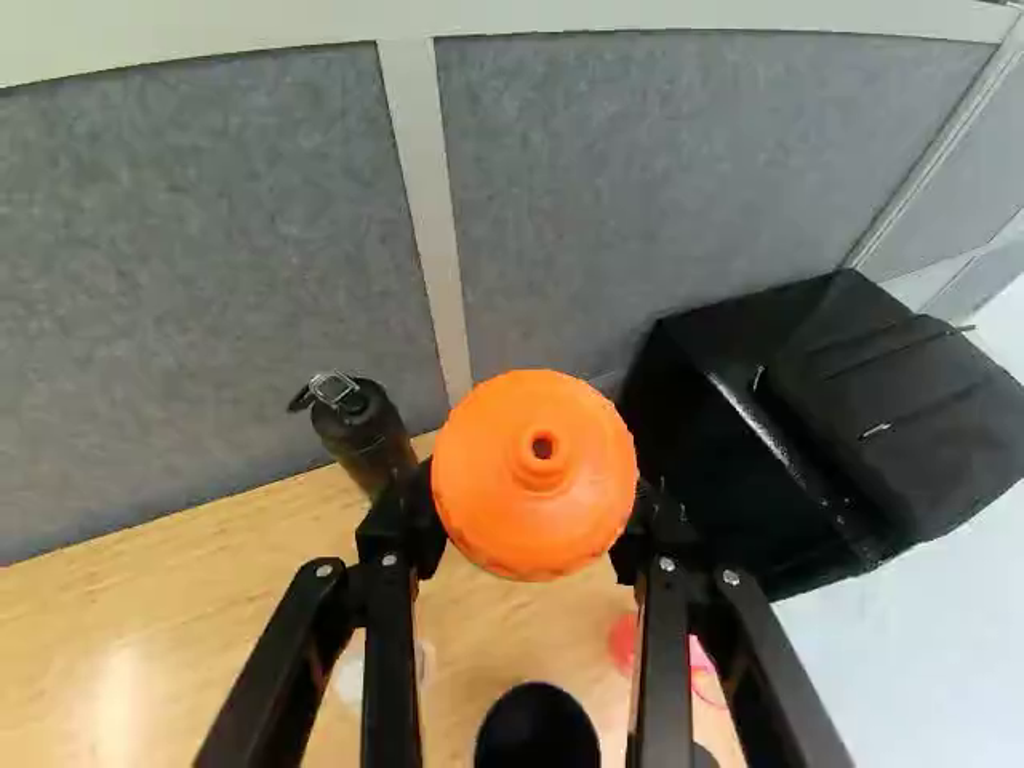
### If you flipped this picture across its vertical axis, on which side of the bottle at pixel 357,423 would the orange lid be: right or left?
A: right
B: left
B

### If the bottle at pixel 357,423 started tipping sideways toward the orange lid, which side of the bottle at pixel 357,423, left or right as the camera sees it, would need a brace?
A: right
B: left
A

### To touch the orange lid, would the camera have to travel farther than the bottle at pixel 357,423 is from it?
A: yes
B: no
B

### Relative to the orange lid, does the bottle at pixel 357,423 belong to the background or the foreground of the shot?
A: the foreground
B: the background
B

